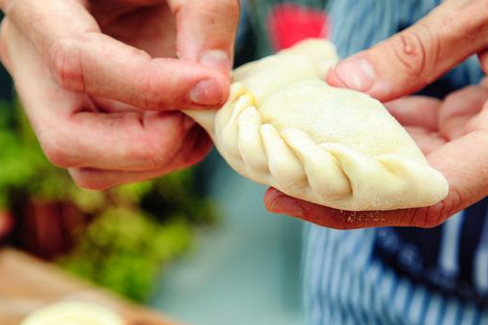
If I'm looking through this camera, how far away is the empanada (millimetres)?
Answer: 251 millimetres
